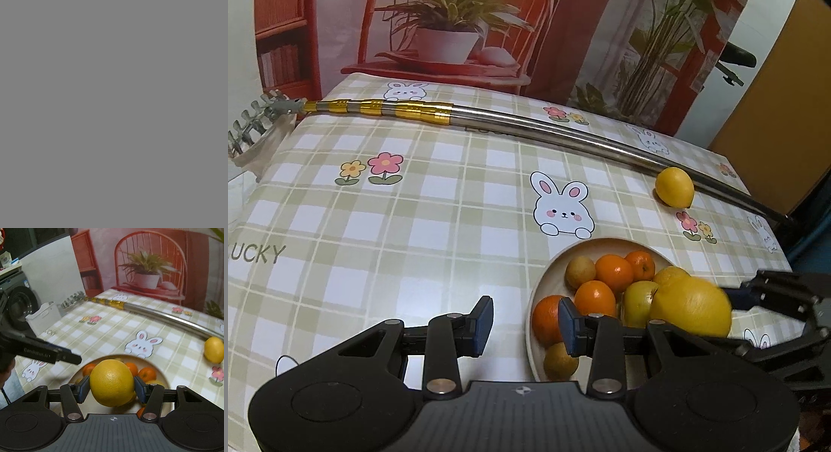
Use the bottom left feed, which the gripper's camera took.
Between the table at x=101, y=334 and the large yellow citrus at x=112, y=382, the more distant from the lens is the table.
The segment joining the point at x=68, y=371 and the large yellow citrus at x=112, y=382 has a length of 245 mm.
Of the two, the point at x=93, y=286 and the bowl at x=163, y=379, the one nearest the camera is the bowl at x=163, y=379.
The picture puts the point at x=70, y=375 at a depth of 316 mm.
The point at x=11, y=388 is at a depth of 318 mm.
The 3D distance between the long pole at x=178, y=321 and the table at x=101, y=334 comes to 254 mm.
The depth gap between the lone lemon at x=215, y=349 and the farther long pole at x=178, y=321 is 134 mm.
